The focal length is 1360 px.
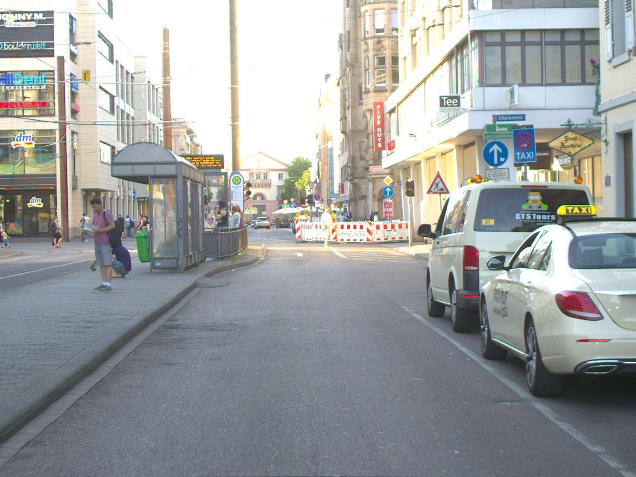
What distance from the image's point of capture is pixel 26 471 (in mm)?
8201

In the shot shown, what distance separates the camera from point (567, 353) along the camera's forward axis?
1082cm

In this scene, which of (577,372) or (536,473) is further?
(577,372)

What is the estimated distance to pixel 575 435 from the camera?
9560 mm

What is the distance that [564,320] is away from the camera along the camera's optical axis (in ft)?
35.7

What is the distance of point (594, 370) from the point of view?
10603 millimetres

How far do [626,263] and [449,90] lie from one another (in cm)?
4606

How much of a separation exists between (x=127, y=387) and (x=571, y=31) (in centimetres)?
3505

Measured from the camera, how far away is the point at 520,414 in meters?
10.6

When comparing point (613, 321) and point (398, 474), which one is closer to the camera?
point (398, 474)

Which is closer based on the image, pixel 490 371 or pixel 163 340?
pixel 490 371

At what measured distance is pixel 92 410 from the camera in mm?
10683

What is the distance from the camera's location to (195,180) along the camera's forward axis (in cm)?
3203

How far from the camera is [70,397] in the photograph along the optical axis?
1117 centimetres

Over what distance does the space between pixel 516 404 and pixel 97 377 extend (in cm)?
399

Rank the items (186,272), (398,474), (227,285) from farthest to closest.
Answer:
1. (186,272)
2. (227,285)
3. (398,474)

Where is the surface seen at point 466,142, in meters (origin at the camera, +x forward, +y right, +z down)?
(54.14, 5.92, -3.79)

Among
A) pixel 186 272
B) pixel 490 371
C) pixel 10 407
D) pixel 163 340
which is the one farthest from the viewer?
pixel 186 272

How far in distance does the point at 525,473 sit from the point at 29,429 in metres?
3.50

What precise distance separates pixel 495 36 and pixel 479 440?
36480 mm

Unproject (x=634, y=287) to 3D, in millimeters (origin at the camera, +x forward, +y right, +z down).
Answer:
(10548, 2444, 375)

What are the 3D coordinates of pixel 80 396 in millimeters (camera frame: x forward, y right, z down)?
(11531, -2014, 1330)

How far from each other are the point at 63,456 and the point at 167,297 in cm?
1410
